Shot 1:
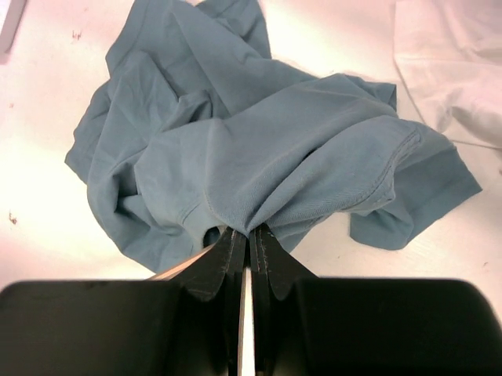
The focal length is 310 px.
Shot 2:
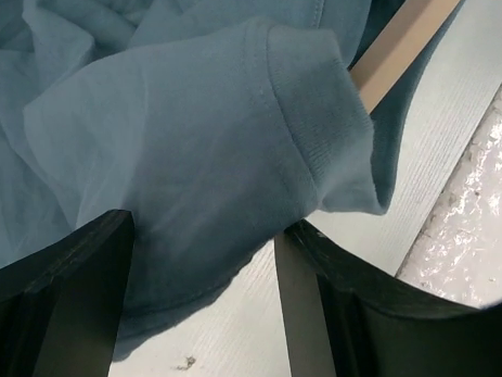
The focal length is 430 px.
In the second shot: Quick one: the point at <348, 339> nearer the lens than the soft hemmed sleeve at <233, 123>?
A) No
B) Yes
B

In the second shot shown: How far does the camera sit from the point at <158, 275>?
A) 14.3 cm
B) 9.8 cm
A

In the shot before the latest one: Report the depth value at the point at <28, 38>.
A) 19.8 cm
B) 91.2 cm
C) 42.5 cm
C

